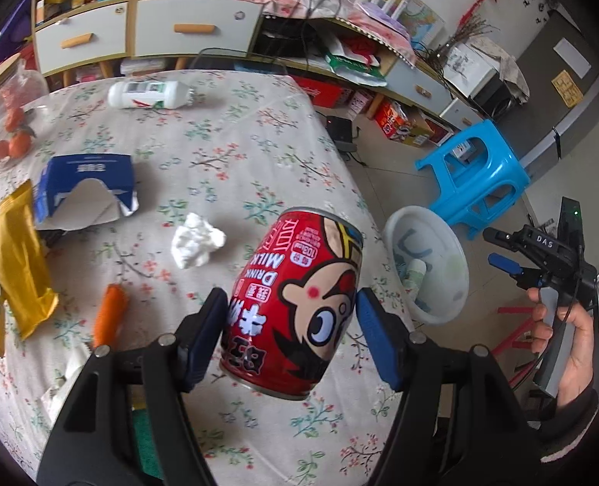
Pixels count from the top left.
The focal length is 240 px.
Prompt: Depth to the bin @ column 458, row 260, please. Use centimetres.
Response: 34.7 cm

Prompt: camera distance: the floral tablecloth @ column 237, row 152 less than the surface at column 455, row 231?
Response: yes

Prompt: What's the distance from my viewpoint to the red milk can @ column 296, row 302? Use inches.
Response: 3.5 in

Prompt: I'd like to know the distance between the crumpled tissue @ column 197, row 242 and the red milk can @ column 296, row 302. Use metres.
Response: 0.116 m

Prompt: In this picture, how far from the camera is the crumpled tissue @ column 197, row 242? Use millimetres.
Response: 172 mm

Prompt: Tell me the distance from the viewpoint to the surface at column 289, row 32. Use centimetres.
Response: 51.9 cm

